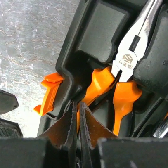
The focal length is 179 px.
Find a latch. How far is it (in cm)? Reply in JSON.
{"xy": [51, 95], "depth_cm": 14.4}
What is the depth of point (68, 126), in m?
0.093
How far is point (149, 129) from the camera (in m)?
0.134
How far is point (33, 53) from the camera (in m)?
0.205
